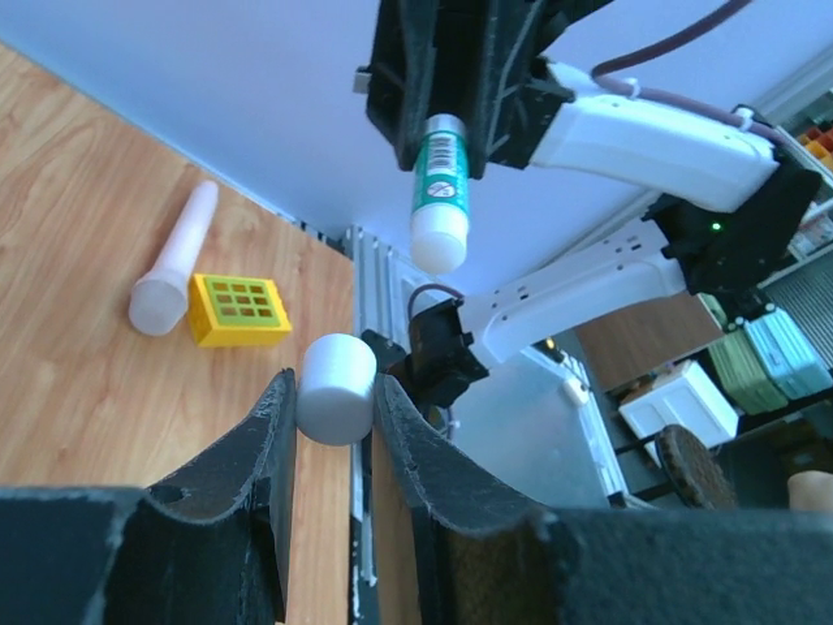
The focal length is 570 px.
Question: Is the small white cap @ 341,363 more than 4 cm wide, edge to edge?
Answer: nope

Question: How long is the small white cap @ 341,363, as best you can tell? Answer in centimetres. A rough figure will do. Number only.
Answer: 3

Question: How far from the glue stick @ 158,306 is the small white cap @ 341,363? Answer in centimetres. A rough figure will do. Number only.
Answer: 39

